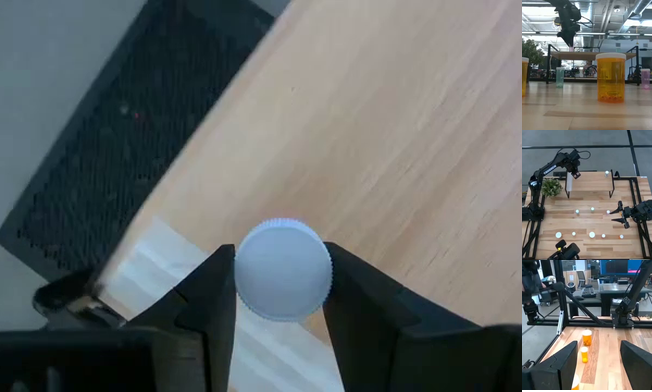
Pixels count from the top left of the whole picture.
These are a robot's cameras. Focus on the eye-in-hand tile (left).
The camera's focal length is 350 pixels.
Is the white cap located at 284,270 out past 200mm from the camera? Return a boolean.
False
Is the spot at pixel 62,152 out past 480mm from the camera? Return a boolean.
True
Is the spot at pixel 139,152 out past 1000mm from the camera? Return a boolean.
False
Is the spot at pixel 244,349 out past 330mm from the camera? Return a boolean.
False
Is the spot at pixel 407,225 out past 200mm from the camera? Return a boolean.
False
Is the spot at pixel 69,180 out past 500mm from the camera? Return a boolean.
True
